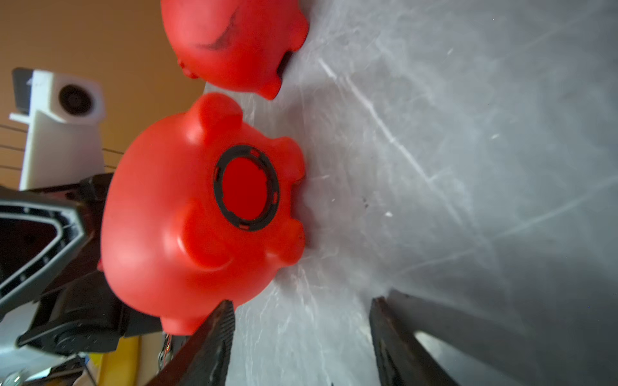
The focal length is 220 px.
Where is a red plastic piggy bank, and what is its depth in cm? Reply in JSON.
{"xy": [200, 232], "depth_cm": 9.7}
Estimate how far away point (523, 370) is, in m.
0.062
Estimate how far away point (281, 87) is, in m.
0.209
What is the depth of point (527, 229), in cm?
6.6
